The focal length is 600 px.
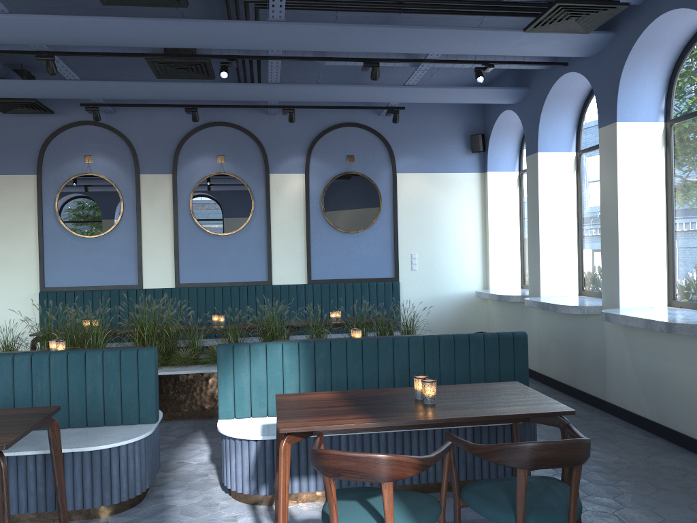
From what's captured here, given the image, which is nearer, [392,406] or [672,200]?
[392,406]

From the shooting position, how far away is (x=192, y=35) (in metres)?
5.03

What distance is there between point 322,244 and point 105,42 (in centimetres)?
406

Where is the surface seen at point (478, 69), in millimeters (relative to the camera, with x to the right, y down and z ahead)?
(1332, -1957, 6166)

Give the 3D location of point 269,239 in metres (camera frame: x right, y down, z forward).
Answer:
(-1.09, -0.30, 8.28)

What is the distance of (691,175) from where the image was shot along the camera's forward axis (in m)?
5.21

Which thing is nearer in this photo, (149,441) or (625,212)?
(149,441)

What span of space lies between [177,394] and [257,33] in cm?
336

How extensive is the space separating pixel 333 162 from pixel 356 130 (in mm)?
553

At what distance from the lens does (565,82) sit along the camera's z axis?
21.5 feet

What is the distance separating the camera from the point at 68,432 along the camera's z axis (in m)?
3.85

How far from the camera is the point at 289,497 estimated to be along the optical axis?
375cm

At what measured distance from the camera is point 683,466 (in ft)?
13.9

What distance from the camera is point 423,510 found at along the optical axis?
98.9 inches

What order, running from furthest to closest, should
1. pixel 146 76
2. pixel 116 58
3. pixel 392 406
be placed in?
pixel 146 76 → pixel 116 58 → pixel 392 406

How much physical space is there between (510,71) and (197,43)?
4.25 m

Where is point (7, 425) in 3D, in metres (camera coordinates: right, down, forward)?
(-1.64, 0.79, 2.90)

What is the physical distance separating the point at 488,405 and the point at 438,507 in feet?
2.21

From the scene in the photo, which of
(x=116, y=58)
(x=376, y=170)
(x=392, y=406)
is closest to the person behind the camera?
(x=392, y=406)

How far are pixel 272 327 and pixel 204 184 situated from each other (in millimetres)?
2858

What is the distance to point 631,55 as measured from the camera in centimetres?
524

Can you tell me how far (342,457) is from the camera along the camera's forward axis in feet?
7.51

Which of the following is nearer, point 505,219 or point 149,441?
point 149,441
